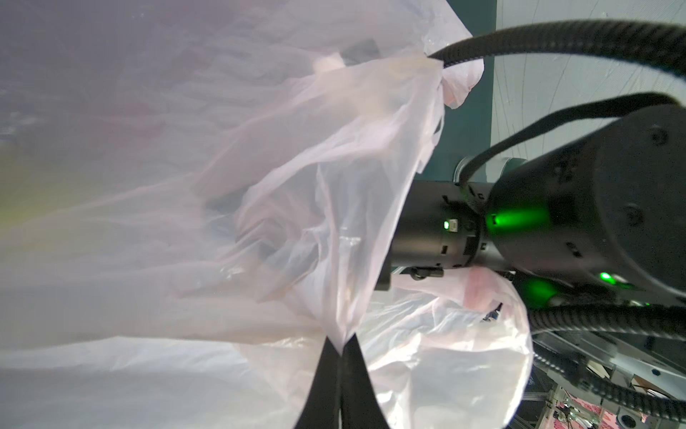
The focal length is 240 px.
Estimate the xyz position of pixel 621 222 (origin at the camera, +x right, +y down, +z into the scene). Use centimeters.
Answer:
(9.4, 0.4, 8.0)

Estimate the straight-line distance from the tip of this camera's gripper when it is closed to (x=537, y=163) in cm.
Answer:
12.3

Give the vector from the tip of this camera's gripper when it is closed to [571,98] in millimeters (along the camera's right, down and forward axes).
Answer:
(460, -254, 380)

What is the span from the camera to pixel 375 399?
65 mm

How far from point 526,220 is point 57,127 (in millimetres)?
291

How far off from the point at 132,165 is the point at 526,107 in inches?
27.14

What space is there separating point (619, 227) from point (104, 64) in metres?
0.293

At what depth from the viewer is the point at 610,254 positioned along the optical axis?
0.082 metres

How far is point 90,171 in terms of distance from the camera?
0.179 meters

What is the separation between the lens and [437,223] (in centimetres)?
14.3

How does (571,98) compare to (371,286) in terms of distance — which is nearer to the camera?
(371,286)

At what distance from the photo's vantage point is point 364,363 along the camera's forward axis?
7.8 cm

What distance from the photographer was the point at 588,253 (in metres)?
0.089

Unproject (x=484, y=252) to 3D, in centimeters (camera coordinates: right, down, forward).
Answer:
(8.7, 2.5, 14.4)

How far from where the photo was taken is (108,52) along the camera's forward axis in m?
0.169

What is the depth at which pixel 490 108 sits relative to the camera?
1.777 ft

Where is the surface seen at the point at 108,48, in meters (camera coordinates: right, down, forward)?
(-0.164, -0.106, 0.169)

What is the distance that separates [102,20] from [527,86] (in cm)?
67.5

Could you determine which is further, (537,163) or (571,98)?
(571,98)

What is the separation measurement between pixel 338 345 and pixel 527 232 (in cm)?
10.1

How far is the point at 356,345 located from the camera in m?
0.085

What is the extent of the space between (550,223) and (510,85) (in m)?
0.577
